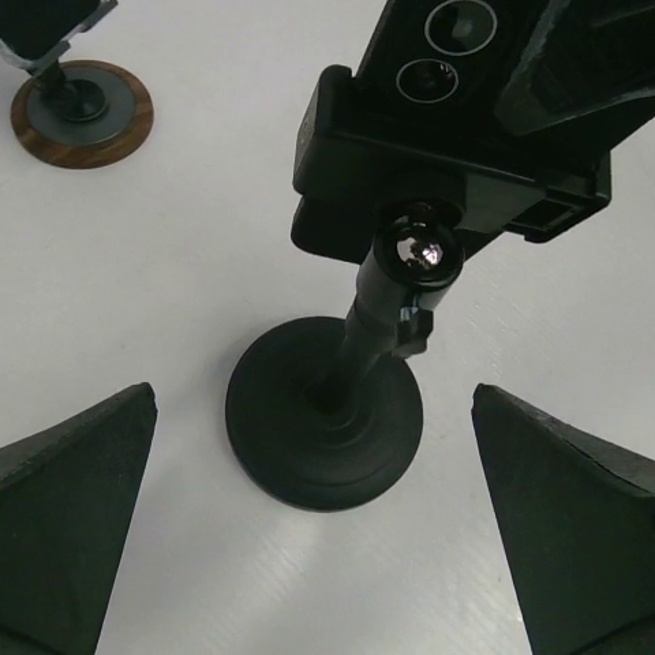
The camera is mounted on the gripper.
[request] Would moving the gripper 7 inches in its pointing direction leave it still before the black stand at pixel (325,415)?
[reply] no
